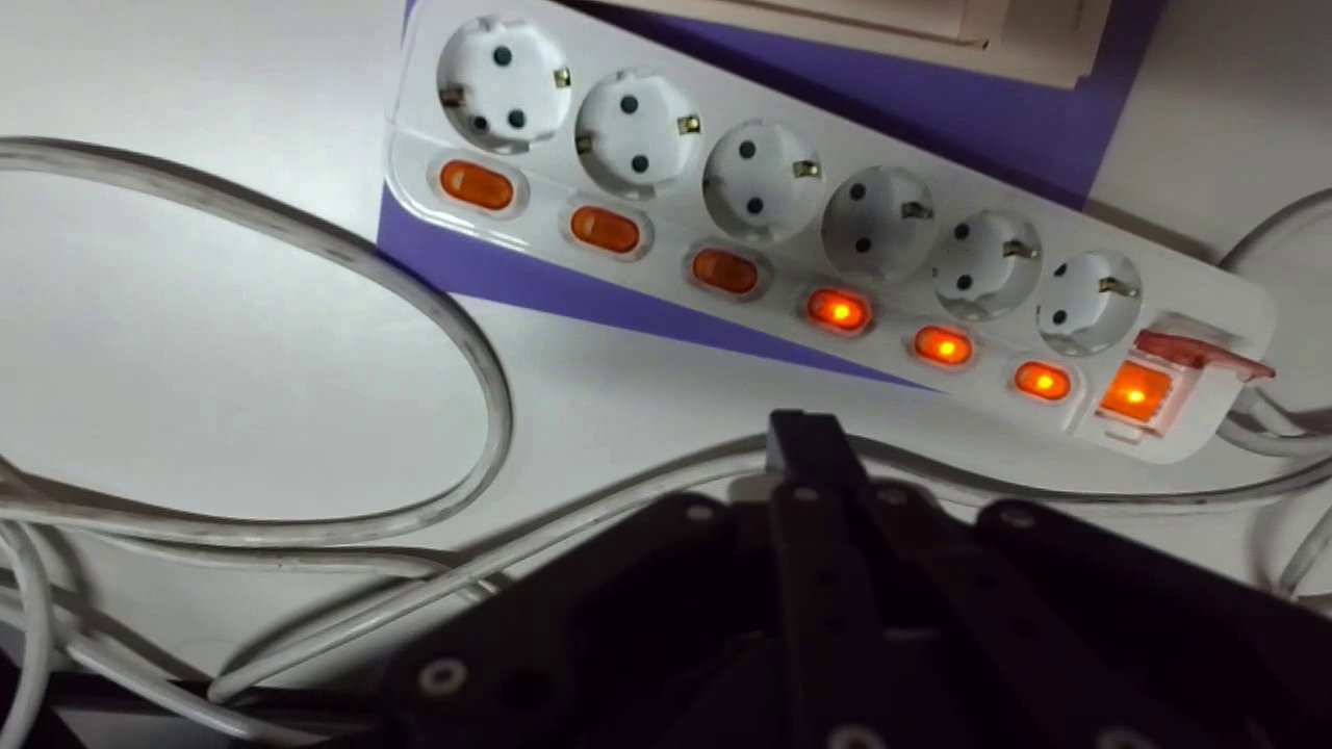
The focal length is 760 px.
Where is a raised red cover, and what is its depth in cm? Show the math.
Pixel: (1201, 353)
Opposite edges: (1138, 337), (1272, 376)
Span in pixels = sqrt((1272 - 1138)^2 + (376 - 337)^2) = 140 px
Actual span: about 5.0 cm
Distance from the camera = focal length * actual span / span in pixels = 760 * 5.0 / 140 = 27.1 cm
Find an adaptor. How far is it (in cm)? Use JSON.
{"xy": [807, 249], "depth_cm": 25.3}
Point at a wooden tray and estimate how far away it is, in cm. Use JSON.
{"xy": [1025, 39], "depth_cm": 24.7}
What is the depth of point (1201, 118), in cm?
29.4
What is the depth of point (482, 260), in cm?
28.1
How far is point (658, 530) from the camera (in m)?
0.115
